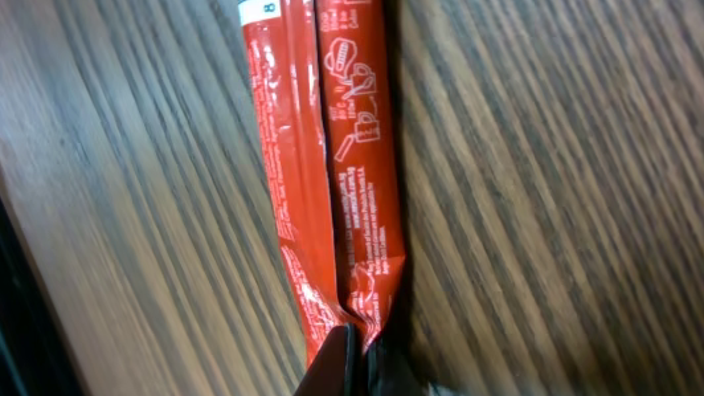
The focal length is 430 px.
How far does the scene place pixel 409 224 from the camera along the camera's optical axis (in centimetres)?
8.8

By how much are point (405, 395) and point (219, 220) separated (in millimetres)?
76

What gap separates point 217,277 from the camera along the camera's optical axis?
12.7 centimetres

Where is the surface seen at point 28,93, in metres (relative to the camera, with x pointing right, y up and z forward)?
(-0.126, 0.041, 0.168)

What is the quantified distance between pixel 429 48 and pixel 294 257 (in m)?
0.050

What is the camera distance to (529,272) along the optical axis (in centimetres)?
7.7

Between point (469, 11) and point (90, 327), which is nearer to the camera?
point (469, 11)

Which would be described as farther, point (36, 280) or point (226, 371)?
point (36, 280)

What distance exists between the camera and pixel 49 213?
0.181 metres

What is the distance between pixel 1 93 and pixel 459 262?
0.202 metres

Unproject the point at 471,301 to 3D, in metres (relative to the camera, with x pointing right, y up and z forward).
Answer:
(0.024, -0.020, 0.084)

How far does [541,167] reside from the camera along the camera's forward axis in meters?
0.072

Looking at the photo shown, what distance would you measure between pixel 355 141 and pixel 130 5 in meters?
0.089

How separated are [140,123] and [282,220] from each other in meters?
0.070

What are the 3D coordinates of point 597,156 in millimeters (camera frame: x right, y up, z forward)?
(39, 7, 67)

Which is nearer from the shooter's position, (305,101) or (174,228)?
(305,101)

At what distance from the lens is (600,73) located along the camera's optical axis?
0.064m

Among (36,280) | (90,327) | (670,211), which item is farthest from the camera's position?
(36,280)

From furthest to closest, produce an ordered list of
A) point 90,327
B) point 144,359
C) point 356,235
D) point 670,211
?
1. point 90,327
2. point 144,359
3. point 356,235
4. point 670,211

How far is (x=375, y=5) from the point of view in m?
0.076

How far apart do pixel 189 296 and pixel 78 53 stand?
0.290 ft

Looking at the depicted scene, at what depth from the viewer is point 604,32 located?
2.46 inches

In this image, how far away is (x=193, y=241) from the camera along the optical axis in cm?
13.0
